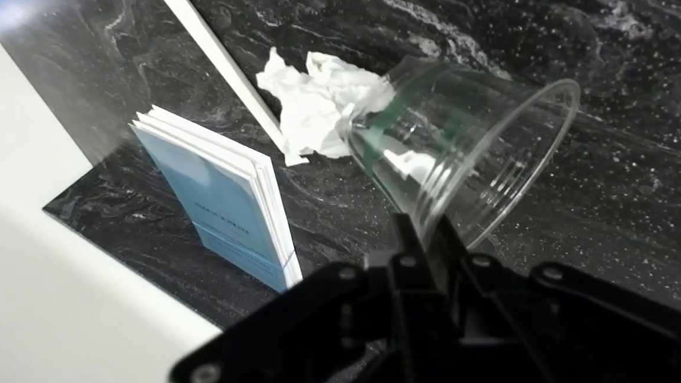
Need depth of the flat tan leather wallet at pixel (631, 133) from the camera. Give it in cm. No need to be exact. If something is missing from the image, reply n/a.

n/a

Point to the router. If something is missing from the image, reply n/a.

n/a

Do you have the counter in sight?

Yes.

